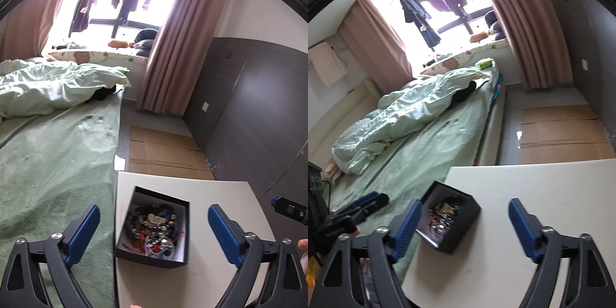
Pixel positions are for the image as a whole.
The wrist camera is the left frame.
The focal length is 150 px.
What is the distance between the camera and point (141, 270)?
17.8 centimetres

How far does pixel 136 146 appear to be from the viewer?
1.169m

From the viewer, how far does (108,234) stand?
21.7 centimetres

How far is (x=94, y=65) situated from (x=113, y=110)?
44.7 cm

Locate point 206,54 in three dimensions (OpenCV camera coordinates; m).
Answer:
(0.595, -1.143, 1.309)

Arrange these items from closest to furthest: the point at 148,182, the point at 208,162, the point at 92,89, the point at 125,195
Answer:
the point at 125,195 → the point at 148,182 → the point at 92,89 → the point at 208,162

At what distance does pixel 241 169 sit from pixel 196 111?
0.899 m

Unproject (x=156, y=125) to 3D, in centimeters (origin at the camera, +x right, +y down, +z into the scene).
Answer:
(2.9, -30.2, 153.6)

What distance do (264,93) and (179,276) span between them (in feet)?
3.390

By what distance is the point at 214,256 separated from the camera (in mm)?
222

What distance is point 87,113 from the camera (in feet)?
1.652

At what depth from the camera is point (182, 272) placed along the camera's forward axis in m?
0.189

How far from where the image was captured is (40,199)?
0.687ft

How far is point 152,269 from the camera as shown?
0.183 metres

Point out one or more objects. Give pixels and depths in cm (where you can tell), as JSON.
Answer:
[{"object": "duvet", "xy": [33, 90]}, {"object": "dark wall panel", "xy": [270, 114], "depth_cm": 64.8}, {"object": "window", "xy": [114, 26]}]

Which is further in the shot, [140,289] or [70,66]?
[70,66]

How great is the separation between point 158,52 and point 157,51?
0.013 meters

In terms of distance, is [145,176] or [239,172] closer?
[145,176]
